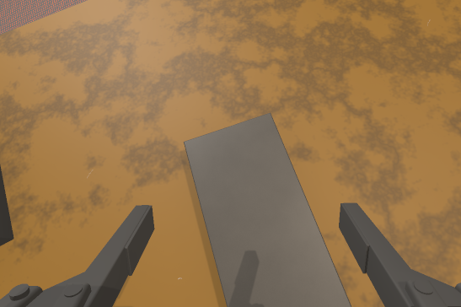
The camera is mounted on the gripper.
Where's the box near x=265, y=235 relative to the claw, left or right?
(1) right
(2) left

(1)

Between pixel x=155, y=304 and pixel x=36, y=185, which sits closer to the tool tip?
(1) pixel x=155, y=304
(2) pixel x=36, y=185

(1)

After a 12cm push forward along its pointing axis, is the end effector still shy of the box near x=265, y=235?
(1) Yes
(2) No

(2)

